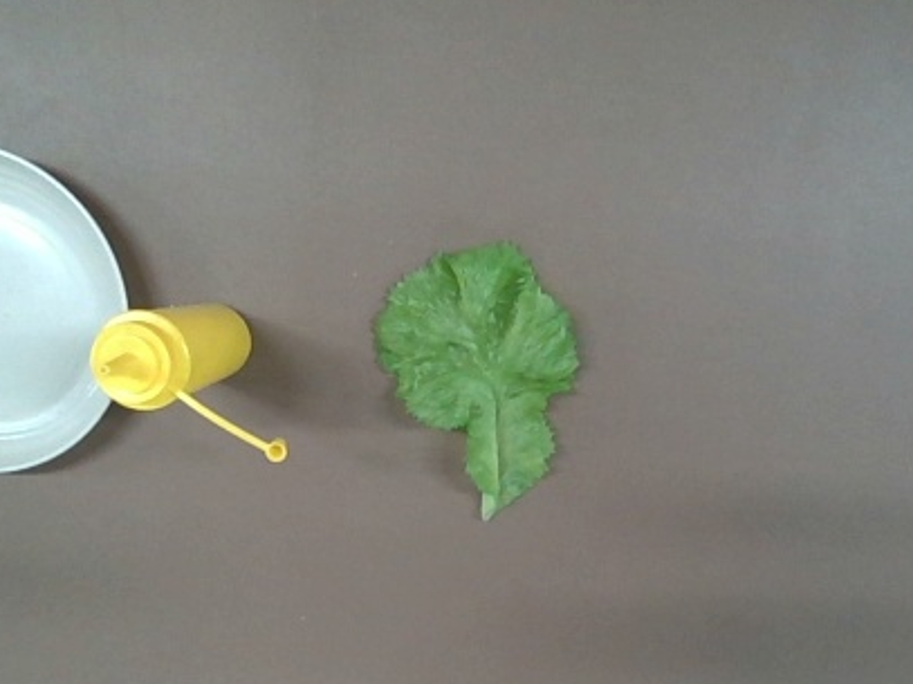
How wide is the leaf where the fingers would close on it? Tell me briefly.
110mm
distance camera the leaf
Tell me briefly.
Roughly 526mm from the viewpoint.
